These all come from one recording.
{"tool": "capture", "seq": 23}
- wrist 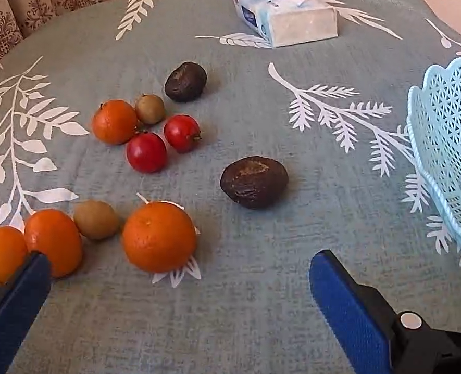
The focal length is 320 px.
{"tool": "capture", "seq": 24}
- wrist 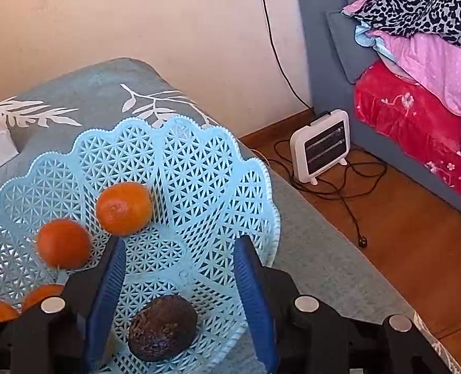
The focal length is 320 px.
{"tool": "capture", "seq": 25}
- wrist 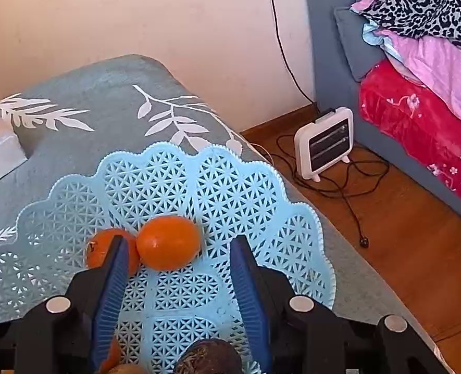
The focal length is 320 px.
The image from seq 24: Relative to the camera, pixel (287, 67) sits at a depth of 58.0 in.
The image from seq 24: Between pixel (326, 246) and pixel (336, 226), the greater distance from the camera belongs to pixel (336, 226).
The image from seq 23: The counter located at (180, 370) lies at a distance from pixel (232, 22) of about 16.5 in.
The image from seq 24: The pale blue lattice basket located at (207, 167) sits 8.4 in from the camera.
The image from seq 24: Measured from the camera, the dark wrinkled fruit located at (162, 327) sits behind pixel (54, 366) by 3.2 in.
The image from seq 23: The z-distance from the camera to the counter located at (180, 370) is 5.2 in.
